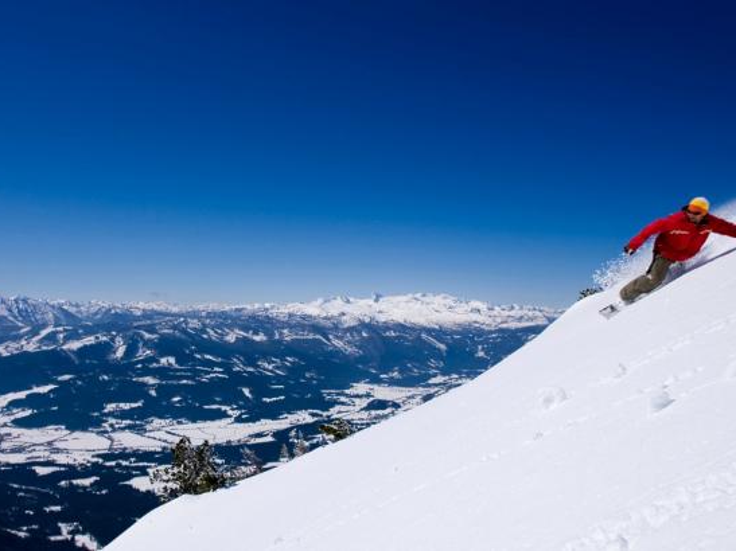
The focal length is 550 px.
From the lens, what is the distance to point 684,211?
1375cm

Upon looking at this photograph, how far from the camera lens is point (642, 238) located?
14.1 meters

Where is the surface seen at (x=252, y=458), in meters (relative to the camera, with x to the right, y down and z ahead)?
(-12.44, 19.77, 58.92)

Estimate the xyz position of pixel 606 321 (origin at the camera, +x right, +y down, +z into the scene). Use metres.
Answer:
(6.11, 1.19, 13.90)

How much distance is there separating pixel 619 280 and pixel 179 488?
1502 inches

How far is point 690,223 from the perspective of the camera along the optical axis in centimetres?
1369

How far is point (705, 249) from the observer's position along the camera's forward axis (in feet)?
49.8

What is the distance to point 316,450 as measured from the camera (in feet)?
60.8

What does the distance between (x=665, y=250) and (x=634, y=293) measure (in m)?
1.37

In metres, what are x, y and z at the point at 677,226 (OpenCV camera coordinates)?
(7.89, -1.25, 13.76)

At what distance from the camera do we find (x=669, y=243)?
14199mm

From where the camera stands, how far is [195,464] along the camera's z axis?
41842 mm

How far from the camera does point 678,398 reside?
633 cm

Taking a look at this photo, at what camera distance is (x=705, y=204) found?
1329cm
